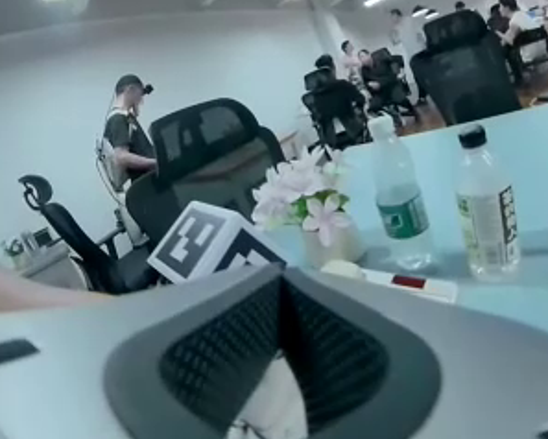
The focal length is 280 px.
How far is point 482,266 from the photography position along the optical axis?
297 millimetres

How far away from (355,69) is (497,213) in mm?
3843

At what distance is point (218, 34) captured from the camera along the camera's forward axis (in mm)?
2877

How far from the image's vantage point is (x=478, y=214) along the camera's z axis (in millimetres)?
263

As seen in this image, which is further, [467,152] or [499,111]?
[499,111]

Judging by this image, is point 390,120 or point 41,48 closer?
point 390,120

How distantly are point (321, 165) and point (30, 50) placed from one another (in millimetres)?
2998

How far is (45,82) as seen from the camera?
1.93 m

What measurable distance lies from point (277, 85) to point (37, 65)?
2.85 meters

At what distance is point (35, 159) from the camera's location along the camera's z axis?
2.03 metres

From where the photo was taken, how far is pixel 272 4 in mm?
3346

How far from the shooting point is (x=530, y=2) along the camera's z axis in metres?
2.66

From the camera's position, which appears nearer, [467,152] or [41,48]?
[467,152]

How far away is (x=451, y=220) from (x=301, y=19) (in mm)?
4653

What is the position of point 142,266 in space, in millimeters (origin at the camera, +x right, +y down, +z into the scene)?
(-754, 302, 1622)

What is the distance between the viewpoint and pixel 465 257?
359 millimetres

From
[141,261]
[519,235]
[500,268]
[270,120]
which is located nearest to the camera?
[500,268]

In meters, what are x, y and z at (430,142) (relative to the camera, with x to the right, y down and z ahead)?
(0.476, -0.207, 0.753)

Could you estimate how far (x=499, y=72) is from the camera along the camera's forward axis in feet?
3.01

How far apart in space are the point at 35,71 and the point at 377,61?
12.922 ft

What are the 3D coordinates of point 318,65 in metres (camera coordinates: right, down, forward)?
(0.446, -1.504, 2.449)

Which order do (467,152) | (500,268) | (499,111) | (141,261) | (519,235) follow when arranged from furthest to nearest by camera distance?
(141,261)
(499,111)
(519,235)
(500,268)
(467,152)

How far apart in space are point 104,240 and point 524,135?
7.570 feet
